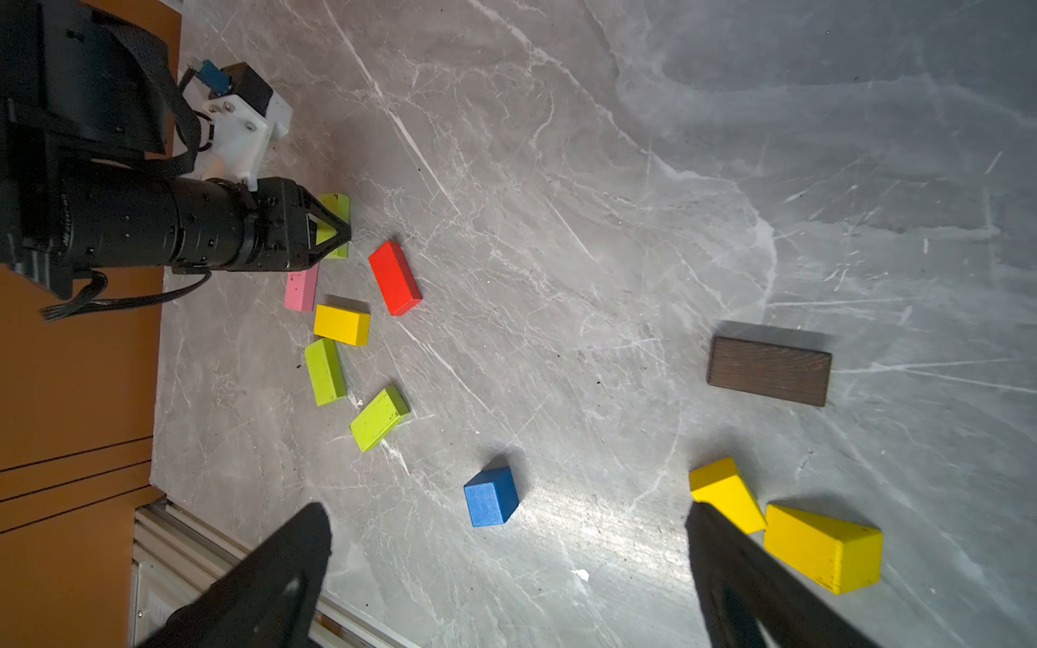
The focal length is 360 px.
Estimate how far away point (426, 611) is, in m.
0.336
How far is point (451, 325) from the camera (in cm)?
32.8
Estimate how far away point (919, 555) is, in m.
0.202
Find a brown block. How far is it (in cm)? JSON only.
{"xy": [768, 370], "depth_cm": 21.9}
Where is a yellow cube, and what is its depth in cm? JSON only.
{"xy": [833, 549], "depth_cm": 19.6}
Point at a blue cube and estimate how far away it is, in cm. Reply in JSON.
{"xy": [491, 493], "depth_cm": 27.7}
